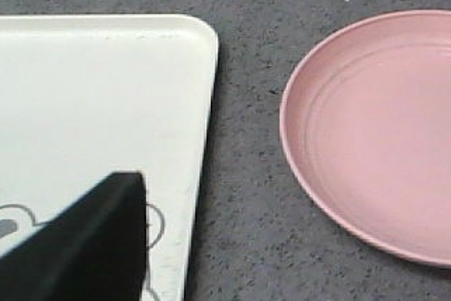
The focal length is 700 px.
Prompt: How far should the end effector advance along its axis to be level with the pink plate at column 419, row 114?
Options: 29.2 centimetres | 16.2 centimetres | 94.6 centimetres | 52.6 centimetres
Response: 29.2 centimetres

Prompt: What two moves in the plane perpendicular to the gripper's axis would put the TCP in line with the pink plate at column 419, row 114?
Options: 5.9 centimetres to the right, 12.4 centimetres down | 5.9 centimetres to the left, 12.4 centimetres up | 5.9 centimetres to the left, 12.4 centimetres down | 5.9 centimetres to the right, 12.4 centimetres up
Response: 5.9 centimetres to the right, 12.4 centimetres down

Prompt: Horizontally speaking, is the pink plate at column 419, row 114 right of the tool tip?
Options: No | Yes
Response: Yes

